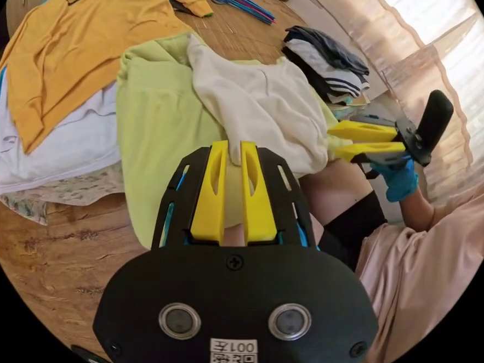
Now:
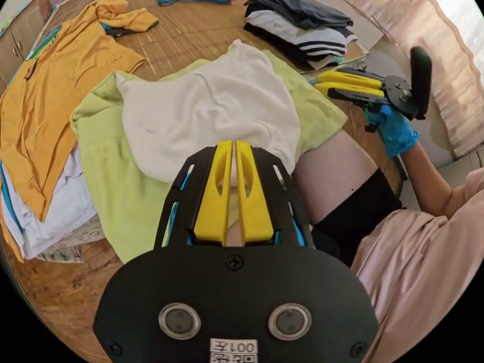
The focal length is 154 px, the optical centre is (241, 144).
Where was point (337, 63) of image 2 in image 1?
[345, 103]
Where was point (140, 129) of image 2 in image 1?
[209, 91]
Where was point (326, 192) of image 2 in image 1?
[334, 199]
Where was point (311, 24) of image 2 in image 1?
[341, 65]
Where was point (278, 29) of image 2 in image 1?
[312, 61]
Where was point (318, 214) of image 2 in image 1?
[325, 218]
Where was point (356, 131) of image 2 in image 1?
hidden
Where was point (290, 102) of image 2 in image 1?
[321, 118]
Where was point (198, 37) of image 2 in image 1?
[247, 42]
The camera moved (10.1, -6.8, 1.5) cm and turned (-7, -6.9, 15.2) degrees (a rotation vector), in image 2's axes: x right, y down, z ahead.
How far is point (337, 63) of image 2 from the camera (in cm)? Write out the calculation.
Same point in image 1: (345, 103)
Lens distortion: too large to triangulate
Depth ≈ 56.0 cm
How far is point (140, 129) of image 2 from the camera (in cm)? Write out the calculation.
Same point in image 1: (209, 91)
Lens distortion: too large to triangulate
Depth ≈ 19.0 cm
